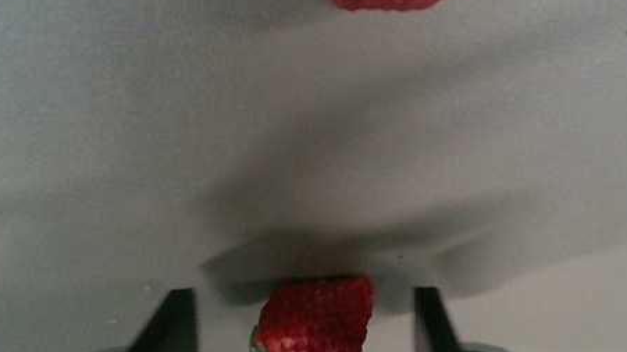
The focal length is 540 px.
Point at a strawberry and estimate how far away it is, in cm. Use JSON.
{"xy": [306, 340], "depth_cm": 14.3}
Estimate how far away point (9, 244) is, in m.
0.151
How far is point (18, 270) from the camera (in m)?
0.157
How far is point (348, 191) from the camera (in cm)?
14.5
